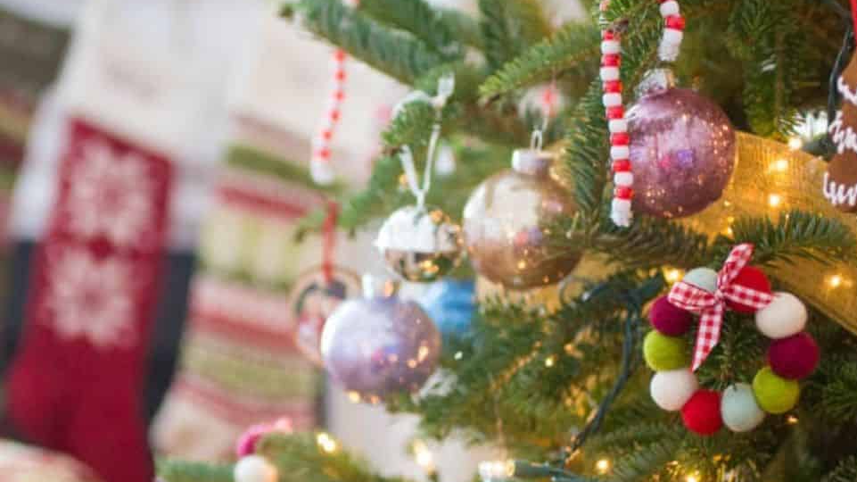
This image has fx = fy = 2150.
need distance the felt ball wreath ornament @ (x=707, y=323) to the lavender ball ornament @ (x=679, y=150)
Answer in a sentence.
A string stretched from the felt ball wreath ornament @ (x=707, y=323) to the lavender ball ornament @ (x=679, y=150) would measure 83 millimeters.
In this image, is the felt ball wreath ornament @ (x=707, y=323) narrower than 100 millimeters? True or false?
True
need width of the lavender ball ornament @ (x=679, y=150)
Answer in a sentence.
In reality, the lavender ball ornament @ (x=679, y=150) is 62 millimeters wide.
